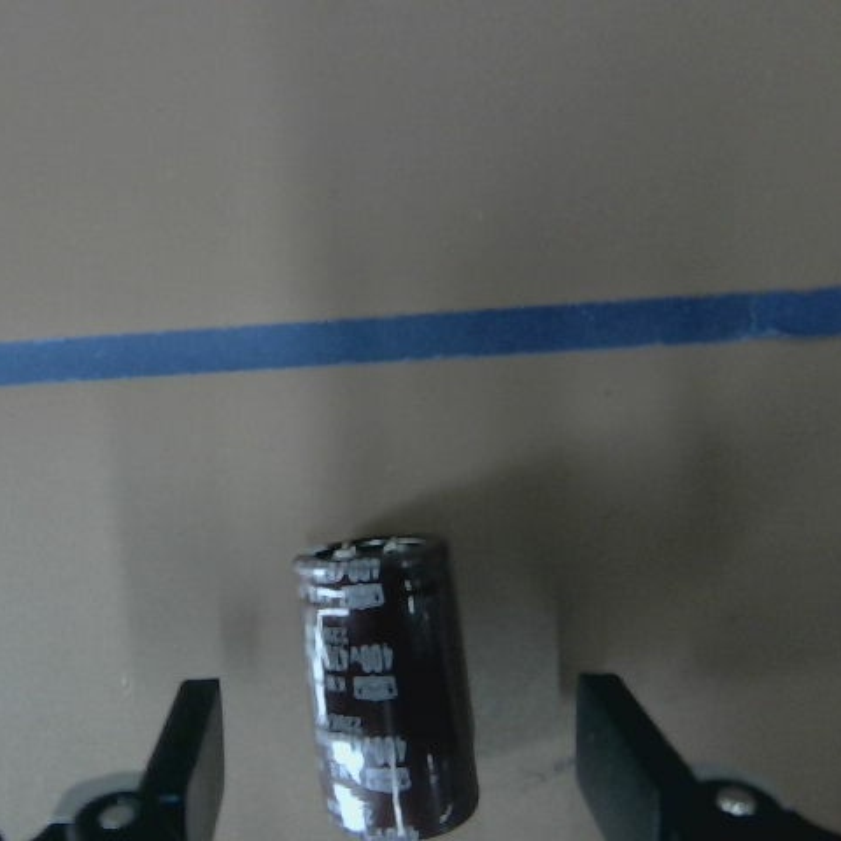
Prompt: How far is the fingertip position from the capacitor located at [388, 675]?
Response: 2.2cm

